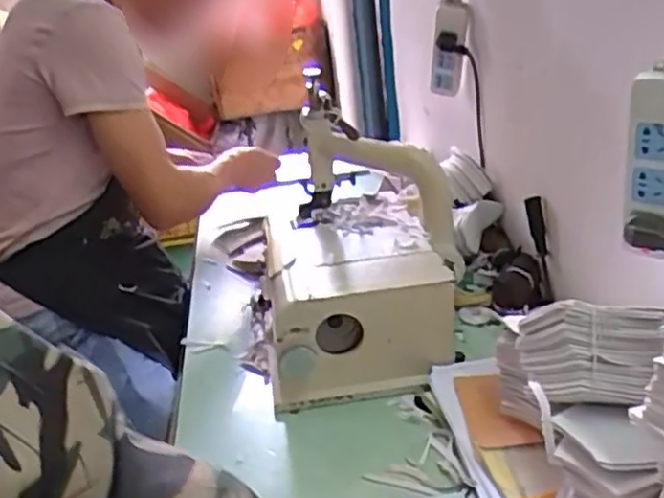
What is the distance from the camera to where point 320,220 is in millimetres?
1051

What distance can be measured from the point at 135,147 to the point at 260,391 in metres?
0.385

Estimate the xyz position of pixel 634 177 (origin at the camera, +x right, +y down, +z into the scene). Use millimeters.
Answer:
(278, -65, 655)

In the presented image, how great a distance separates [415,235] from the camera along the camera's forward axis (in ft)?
3.139

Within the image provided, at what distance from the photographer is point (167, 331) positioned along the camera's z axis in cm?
106.3

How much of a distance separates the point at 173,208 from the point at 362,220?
27.3 cm

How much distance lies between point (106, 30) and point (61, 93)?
0.346 ft

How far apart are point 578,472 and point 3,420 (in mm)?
484

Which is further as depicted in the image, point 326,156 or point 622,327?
point 326,156

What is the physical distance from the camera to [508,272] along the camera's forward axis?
104.2cm

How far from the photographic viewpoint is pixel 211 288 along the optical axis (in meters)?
1.174

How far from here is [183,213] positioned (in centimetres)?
103.0

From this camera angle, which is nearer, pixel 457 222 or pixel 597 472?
pixel 597 472

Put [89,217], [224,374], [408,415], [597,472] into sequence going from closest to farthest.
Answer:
[597,472] → [408,415] → [224,374] → [89,217]

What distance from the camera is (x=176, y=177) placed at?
103.1cm

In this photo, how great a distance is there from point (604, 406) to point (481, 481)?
14.8 cm

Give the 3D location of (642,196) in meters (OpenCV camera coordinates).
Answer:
(0.286, -0.048, 0.656)

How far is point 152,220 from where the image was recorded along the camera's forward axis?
1.048 m

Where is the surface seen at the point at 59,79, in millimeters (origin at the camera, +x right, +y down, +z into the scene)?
(-360, -224, 943)

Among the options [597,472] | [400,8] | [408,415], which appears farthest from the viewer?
[400,8]

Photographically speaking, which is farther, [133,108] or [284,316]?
[133,108]

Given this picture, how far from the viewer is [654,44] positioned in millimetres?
785

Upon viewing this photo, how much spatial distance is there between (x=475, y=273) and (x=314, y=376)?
36.0 centimetres
